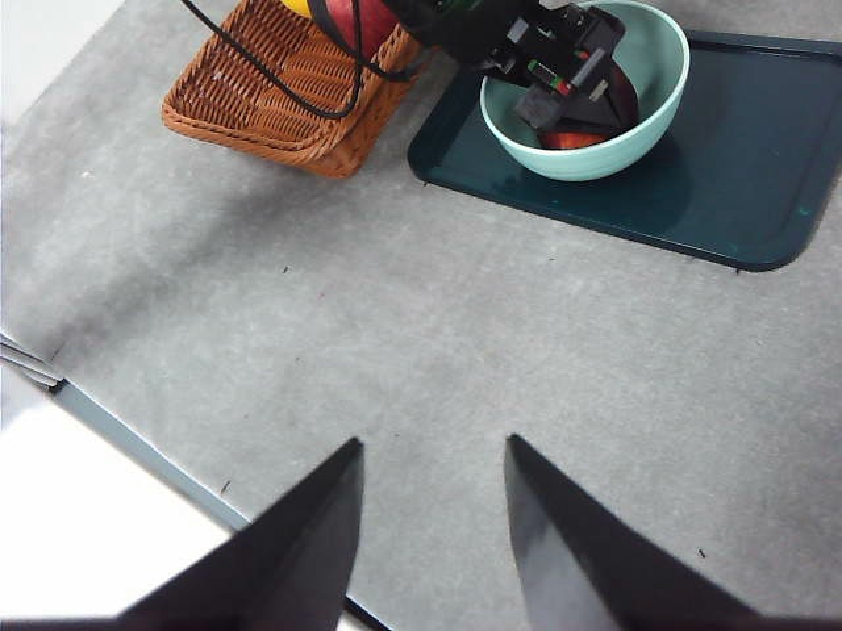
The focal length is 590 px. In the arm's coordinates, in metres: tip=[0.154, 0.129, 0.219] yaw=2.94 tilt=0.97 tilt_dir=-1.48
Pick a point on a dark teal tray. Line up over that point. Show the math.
Dark teal tray: pixel (732, 189)
Spot straight below the gripper: (593, 580)
Error right in the picture ≈ 0.107 m
Error up in the picture ≈ 0.204 m
Picture right, in the arm's axes = (cos(yaw), sin(yaw)) = (cos(2.94), sin(2.94)) = (-0.980, 0.200)
Picture up, in the arm's axes = (-sin(yaw), cos(yaw)) = (-0.200, -0.980)
Move = error right · picture right + error up · picture up = 0.107 · (-0.980, 0.200) + 0.204 · (-0.200, -0.980) = (-0.146, -0.179) m
Target = tip + move = (0.154, 0.129) + (-0.146, -0.179) = (0.008, -0.050) m
Length of the move = √((-0.146)² + (-0.179)²) = 0.231 m
Already lined up (within 0.02 m)? 0.231 ≥ 0.02, so no
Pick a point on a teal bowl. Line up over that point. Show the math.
Teal bowl: pixel (653, 51)
Spot straight below the gripper: (593, 580)
Error right in the picture ≈ 0.081 m
Error up in the picture ≈ 0.284 m
Picture right, in the arm's axes = (cos(yaw), sin(yaw)) = (cos(2.94), sin(2.94)) = (-0.980, 0.200)
Picture up, in the arm's axes = (-sin(yaw), cos(yaw)) = (-0.200, -0.980)
Move = error right · picture right + error up · picture up = 0.081 · (-0.980, 0.200) + 0.284 · (-0.200, -0.980) = (-0.136, -0.262) m
Target = tip + move = (0.154, 0.129) + (-0.136, -0.262) = (0.018, -0.133) m
Length of the move = √((-0.136)² + (-0.262)²) = 0.295 m
Already lined up (within 0.02 m)? 0.295 ≥ 0.02, so no
